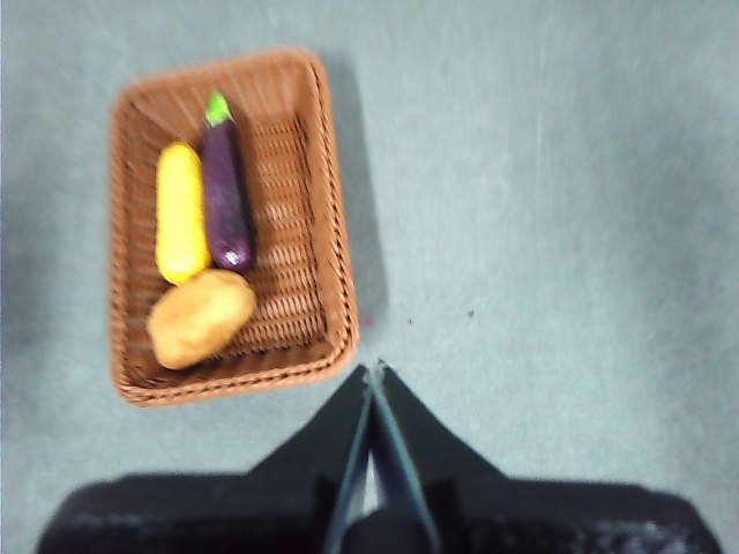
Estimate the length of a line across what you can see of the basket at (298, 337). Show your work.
Real size ~ 19.0 cm
Edge pixels: (111, 241), (343, 212)
Size in pixels = sqrt((343 - 111)**2 + (241 - 212)**2) = 234 px
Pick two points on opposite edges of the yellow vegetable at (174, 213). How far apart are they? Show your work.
Real size ~ 3.9 cm
Edge pixels: (157, 215), (203, 210)
Size in pixels = sqrt((203 - 157)**2 + (215 - 210)**2) = 46 px
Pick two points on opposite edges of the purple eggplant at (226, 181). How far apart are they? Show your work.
Real size ~ 3.1 cm
Edge pixels: (204, 185), (240, 179)
Size in pixels = sqrt((240 - 204)**2 + (185 - 179)**2) = 36 px
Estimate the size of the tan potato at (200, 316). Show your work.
Real size ~ 8.2 cm
Edge pixels: (152, 343), (250, 289)
Size in pixels = sqrt((250 - 152)**2 + (343 - 289)**2) = 112 px
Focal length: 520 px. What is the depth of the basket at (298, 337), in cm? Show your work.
Depth = focal length * real size / size in pixels = 520 * 19.0 / 234 = 42.2 cm
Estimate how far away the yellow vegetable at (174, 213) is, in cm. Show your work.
Depth = focal length * real size / size in pixels = 520 * 3.9 / 46 = 44.1 cm
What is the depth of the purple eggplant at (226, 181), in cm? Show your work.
Depth = focal length * real size / size in pixels = 520 * 3.1 / 36 = 44.8 cm
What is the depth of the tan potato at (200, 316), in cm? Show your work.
Depth = focal length * real size / size in pixels = 520 * 8.2 / 112 = 38.1 cm
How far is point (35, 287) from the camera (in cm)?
49.0
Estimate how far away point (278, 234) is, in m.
0.470
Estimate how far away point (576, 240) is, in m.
0.446
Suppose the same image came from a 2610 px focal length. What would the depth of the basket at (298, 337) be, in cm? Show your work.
Depth = focal length * real size / size in pixels = 2610 * 19.0 / 234 = 211.9 cm
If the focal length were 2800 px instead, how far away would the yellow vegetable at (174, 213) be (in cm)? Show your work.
Depth = focal length * real size / size in pixels = 2800 * 3.9 / 46 = 237.4 cm
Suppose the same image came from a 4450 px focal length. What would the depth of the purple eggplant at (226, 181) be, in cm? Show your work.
Depth = focal length * real size / size in pixels = 4450 * 3.1 / 36 = 383.2 cm
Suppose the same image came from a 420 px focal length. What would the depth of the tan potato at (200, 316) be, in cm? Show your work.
Depth = focal length * real size / size in pixels = 420 * 8.2 / 112 = 30.7 cm
